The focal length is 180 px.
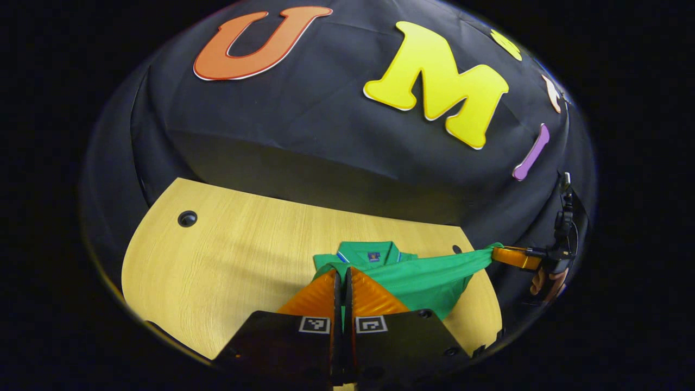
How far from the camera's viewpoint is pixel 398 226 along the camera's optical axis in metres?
0.524

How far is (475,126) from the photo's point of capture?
313 mm

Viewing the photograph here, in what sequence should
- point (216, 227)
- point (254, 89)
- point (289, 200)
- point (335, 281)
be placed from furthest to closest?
point (289, 200) → point (216, 227) → point (254, 89) → point (335, 281)

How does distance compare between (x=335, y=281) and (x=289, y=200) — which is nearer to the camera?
(x=335, y=281)

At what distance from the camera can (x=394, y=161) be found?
38.5cm

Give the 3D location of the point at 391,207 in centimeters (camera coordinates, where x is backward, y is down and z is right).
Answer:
(-50.5, 3.1, 13.8)

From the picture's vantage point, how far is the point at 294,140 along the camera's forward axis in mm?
320

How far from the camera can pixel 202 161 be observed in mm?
309

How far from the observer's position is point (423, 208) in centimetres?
52.1

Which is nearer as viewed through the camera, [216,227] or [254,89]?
[254,89]

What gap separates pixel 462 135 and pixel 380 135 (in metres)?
0.220

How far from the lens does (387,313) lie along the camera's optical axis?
0.242ft

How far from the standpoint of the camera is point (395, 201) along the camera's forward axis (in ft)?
1.601

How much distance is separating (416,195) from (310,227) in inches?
12.30

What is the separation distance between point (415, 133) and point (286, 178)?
31.5 cm

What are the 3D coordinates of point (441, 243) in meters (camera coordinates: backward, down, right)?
(-0.531, 0.179, 0.338)

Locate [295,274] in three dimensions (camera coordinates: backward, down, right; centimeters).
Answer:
(-29.2, 16.5, -9.7)

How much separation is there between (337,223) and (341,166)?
17.1 centimetres

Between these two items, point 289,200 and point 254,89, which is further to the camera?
point 289,200

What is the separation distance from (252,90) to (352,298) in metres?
0.375

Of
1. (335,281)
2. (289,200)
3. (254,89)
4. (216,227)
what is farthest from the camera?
(289,200)

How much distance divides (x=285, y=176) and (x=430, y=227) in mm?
521

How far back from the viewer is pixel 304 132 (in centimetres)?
31.3
